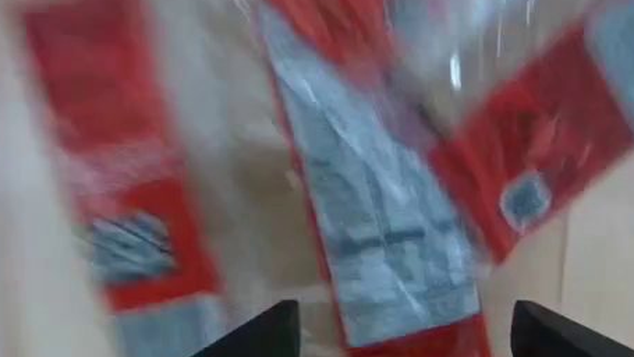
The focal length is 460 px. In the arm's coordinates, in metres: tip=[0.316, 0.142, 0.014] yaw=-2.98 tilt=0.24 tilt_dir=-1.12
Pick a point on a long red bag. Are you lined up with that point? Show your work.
Long red bag: at (401, 354)
Where the gripper would land: (409, 313)
Offset right in the picture ≈ -0.002 m
Offset up in the picture ≈ -0.011 m
Picture right, in the arm's axes = (cos(yaw), sin(yaw)) = (cos(-2.98), sin(-2.98)) = (-0.987, -0.161)
Picture up, in the arm's axes = (-sin(yaw), cos(yaw)) = (0.161, -0.987)
Move = offset right × picture right + offset up × picture up = -0.002 × (-0.987, -0.161) + (-0.011) × (0.161, -0.987) = (0.000, 0.011) m
Target = tip + move = (0.316, 0.142) + (0.000, 0.011) = (0.316, 0.153) m
Distance to move = √(0.000² + 0.011²) = 0.011 m
Lined up (within 0.02 m)? 0.011 < 0.02, so yes
